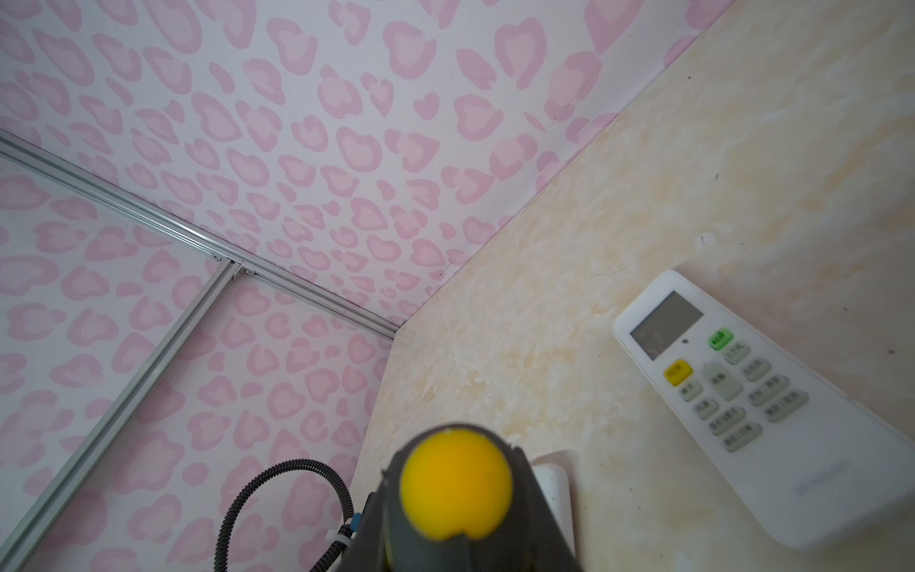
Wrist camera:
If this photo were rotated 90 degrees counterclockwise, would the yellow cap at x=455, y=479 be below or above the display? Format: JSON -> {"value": "below"}
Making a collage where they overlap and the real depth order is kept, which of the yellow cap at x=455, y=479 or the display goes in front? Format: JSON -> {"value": "the yellow cap"}
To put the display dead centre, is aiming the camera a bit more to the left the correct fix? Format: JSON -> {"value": "no"}
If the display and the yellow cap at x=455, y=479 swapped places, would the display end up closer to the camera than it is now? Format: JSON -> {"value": "yes"}
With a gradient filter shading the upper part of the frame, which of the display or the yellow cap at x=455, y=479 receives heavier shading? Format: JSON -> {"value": "the display"}
